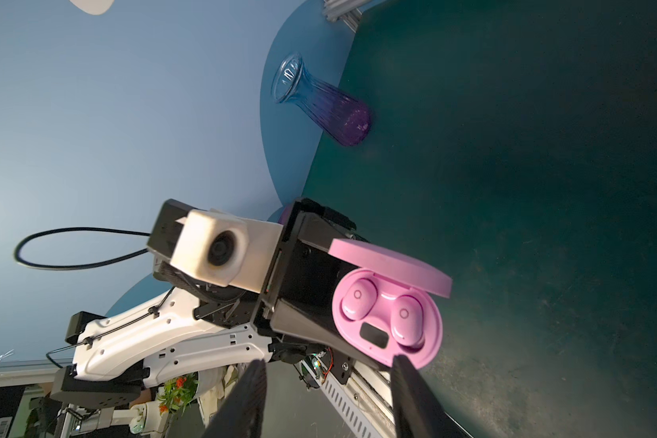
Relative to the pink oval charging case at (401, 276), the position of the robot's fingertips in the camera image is lower.
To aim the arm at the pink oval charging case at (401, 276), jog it 3 cm to the right and 2 cm up.
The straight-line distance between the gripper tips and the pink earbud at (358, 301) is 5 cm.
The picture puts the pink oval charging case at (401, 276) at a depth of 11 cm.
